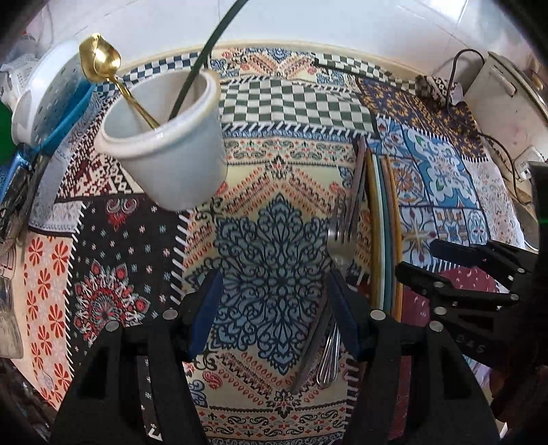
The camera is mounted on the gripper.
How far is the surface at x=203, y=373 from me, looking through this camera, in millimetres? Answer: 123
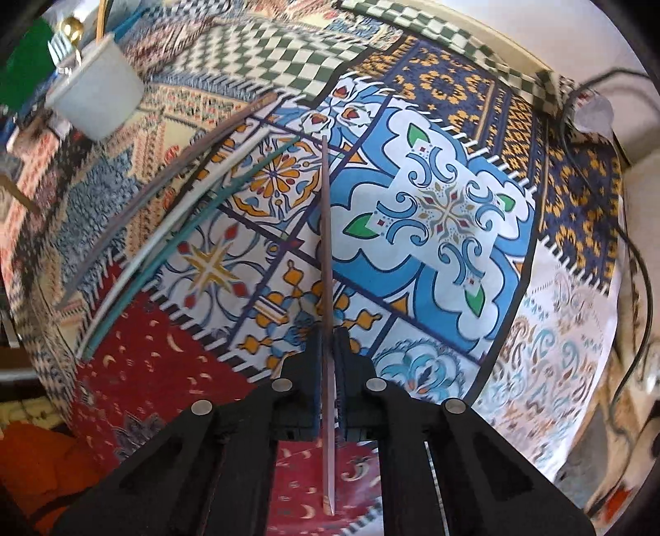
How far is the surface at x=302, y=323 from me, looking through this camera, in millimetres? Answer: 129
